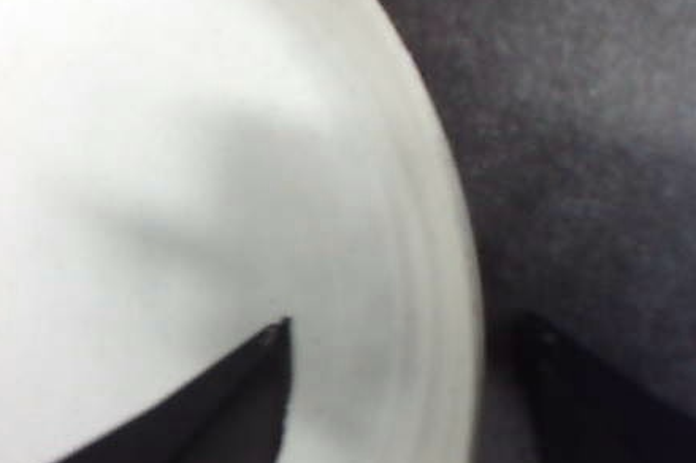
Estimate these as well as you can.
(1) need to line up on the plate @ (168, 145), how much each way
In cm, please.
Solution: left by 5.1; up by 2.8
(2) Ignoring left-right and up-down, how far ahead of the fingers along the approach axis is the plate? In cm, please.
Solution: 3.3
